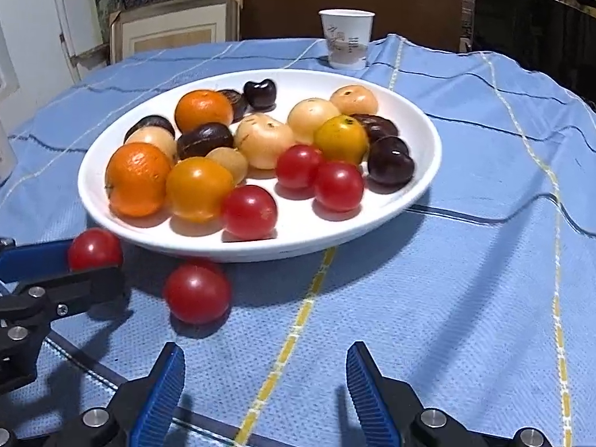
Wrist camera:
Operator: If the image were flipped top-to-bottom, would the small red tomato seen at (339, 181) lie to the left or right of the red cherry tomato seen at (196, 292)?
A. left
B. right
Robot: B
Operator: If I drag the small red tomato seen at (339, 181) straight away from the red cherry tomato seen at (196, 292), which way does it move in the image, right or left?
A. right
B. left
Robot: A
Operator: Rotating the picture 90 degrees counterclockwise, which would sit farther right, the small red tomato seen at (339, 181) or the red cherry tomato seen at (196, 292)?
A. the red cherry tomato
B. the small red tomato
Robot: A
